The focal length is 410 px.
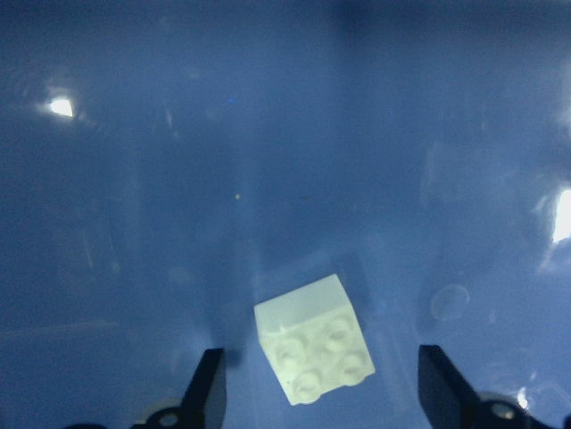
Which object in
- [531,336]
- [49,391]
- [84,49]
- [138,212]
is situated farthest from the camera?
[531,336]

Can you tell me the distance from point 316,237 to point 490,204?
0.064 metres

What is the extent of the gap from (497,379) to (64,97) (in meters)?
0.201

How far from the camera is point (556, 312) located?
175mm

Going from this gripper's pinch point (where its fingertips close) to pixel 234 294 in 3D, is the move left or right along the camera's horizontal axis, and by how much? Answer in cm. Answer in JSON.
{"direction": "left", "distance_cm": 3.1}

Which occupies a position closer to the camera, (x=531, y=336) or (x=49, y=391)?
(x=49, y=391)

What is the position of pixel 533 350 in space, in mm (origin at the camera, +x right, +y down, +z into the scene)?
(108, 59, 182)

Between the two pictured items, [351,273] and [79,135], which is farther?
[351,273]

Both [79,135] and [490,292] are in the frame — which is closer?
[79,135]

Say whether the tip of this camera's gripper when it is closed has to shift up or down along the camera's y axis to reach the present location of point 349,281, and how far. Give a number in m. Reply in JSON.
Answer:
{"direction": "up", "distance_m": 0.034}

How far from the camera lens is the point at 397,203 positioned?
0.466 ft

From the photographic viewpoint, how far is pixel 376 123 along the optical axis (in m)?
0.129

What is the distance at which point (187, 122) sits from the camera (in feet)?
0.396

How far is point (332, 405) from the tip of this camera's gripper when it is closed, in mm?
28

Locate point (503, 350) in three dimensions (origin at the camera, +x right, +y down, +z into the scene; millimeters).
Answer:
(93, 58, 179)

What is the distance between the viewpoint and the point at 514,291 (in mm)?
166

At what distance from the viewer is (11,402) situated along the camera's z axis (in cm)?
14.9

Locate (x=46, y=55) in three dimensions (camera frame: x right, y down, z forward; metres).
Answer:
(-0.063, -0.042, 0.108)

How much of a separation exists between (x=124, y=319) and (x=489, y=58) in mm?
146

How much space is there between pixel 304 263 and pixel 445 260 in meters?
0.054

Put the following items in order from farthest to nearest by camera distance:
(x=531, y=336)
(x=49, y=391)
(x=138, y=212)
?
(x=531, y=336) > (x=49, y=391) > (x=138, y=212)

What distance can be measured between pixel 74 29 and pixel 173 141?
37 mm

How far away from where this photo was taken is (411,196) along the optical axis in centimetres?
14.2

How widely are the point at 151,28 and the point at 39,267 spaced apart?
0.268 feet

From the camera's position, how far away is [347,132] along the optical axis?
5.09 inches

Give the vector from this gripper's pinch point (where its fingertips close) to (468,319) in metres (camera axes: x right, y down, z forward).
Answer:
(0.061, -0.015, 0.008)

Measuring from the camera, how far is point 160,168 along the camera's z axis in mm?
125
